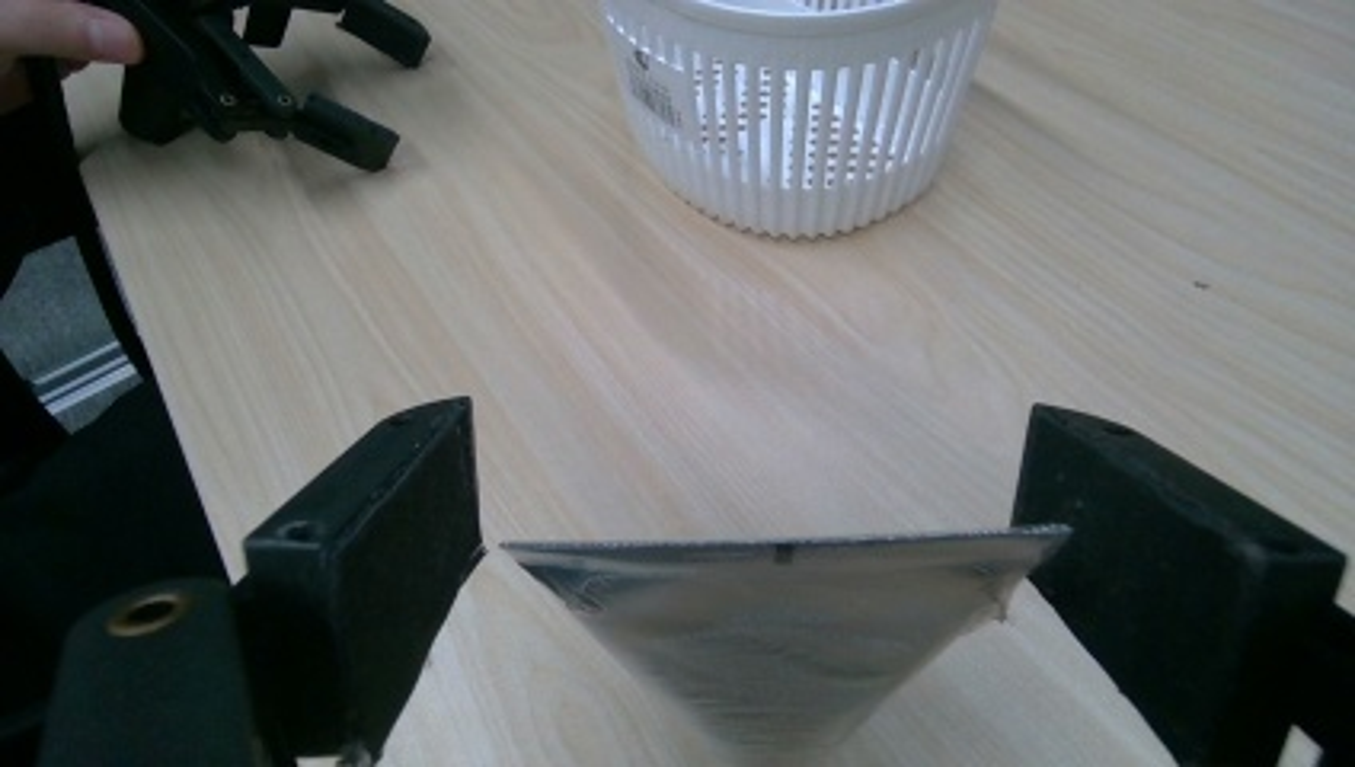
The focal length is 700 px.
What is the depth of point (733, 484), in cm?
23.3
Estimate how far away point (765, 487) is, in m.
0.23
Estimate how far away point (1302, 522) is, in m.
0.21
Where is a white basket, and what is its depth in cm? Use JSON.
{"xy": [794, 97], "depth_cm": 22.4}
